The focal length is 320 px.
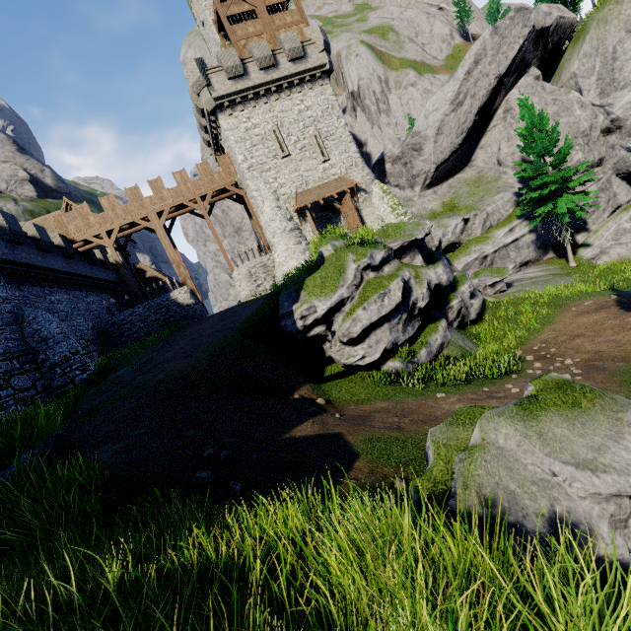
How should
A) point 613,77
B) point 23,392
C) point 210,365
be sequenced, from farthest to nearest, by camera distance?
point 613,77, point 23,392, point 210,365

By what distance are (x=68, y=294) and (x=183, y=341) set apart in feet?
42.9

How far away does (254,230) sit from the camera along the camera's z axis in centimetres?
3086

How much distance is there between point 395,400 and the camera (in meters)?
10.8

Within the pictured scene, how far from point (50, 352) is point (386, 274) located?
18182mm

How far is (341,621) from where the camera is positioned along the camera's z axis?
7.04ft

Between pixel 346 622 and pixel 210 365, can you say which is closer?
pixel 346 622

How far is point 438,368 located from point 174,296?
71.1 ft

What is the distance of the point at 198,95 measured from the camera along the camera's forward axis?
78.9 ft

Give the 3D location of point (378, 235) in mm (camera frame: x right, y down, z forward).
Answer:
(3417, -4385, 17219)

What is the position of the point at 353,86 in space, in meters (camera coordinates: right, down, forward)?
(6.09, -36.78, 50.62)

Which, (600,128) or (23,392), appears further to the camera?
(600,128)

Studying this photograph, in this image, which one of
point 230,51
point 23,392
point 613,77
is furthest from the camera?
point 613,77

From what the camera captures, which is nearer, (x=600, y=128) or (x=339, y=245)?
(x=339, y=245)

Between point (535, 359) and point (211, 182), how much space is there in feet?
87.2

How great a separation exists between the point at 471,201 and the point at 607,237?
1132 centimetres

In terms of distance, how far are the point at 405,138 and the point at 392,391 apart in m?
32.1

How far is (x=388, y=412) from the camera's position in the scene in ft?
31.8

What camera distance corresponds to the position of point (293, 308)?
12633mm

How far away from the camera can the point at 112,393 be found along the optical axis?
39.3ft

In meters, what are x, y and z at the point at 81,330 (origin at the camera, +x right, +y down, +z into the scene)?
(-16.73, 1.09, 22.55)

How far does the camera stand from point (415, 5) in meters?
58.7

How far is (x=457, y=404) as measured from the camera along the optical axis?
951 centimetres
